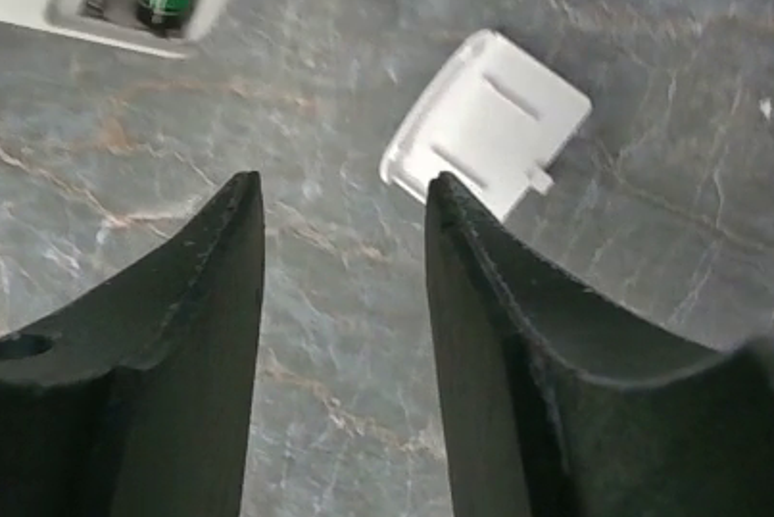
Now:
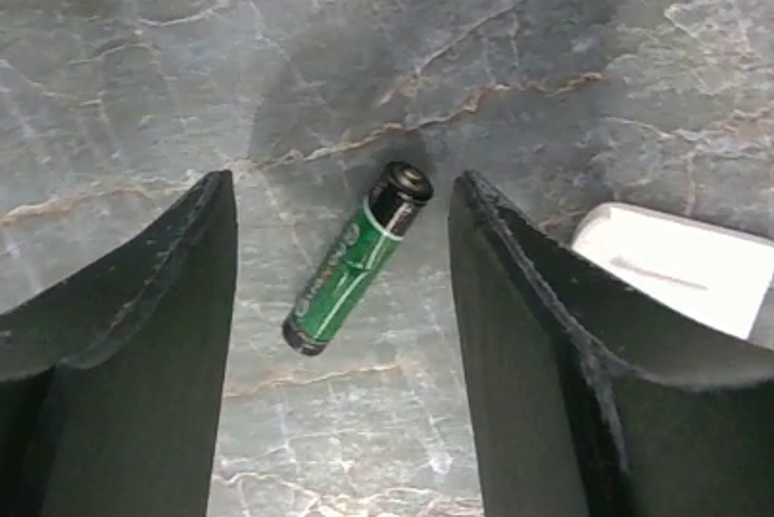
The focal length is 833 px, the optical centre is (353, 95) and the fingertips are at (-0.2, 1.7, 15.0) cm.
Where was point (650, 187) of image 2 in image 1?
[529, 34]
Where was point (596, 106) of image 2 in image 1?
out of view
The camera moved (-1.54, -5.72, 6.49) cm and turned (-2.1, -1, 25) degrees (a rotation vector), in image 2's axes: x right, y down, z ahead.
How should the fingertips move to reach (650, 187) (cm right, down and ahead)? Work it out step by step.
Same point in image 1: (529, 34)
Lens distortion: small
Without the rotation = (529, 34) rotated by (2.1, 1, -25) degrees = (495, -69)
Shift in y = -69 - 187 = -256 px
Pixels from centre = -69 - 95 = -164 px
Depth = (focal length · move down - pixels from centre · move ahead) / shift = (833 · (-5.72) - (-164) · 6.49) / (-256) = (-4764.76 - (-1064.36)) / (-256) = -3700.4 / (-256) = 14.5 cm
Right of the camera = (x - centre x) · depth / focal length = (650 - 353) · 14.5 / 833 = 5.2 cm
Down from the camera = (y - centre y) · depth / focal length = (187 - 95) · 14.5 / 833 = 1.6 cm
Offset = (right, down, depth) - fingertips = (5.2, 1.6, 14.5) - (-0.2, 1.7, 15.0) = (5.4, -0.1, -0.5) cm
If I closed now, would that point be between the fingertips? no
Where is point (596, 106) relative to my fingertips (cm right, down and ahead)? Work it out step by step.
Same point in image 1: out of view, so can't triangulate
Estimated depth ≈ 14.2 cm
Right of the camera = (x - centre x) · depth / focal length = (596 - 353) · 14.2 / 833 = 4.1 cm
Down from the camera = (y - centre y) · depth / focal length = (106 - 95) · 14.2 / 833 = 0.2 cm
Offset = (right, down, depth) - fingertips = (4.1, 0.2, 14.2) - (-0.2, 1.7, 15.0) = (4.3, -1.5, -0.8) cm
If I closed now, would that point be between the fingertips? maybe
